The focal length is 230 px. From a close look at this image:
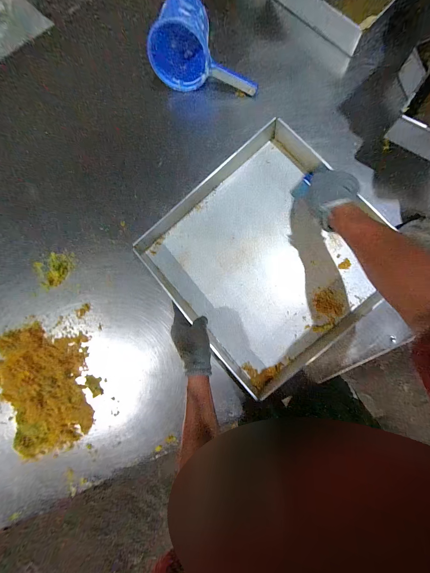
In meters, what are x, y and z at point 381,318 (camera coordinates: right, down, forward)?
(0.373, 0.072, 0.522)

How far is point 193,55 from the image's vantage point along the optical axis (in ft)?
1.85

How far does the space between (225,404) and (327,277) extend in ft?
1.29

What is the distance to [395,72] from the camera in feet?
1.87

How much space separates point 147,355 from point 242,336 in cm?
25.4

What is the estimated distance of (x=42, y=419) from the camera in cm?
61.1

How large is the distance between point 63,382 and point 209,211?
0.59m

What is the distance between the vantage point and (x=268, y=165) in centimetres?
59.6

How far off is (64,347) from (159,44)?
30.97 inches

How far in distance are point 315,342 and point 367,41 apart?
0.74 meters

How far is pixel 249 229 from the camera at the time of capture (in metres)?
0.59

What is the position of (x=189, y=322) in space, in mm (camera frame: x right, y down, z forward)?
(-56, 79, 514)

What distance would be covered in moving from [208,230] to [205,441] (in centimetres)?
46.3

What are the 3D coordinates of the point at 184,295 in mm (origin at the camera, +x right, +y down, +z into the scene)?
(-77, 23, 588)

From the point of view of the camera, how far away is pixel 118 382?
0.61m

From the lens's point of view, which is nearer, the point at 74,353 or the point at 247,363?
the point at 247,363

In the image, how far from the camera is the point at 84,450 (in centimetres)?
61.7

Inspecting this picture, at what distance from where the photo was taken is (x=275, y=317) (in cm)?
56.4

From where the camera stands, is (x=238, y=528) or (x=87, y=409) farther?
(x=87, y=409)

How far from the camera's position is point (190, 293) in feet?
1.93
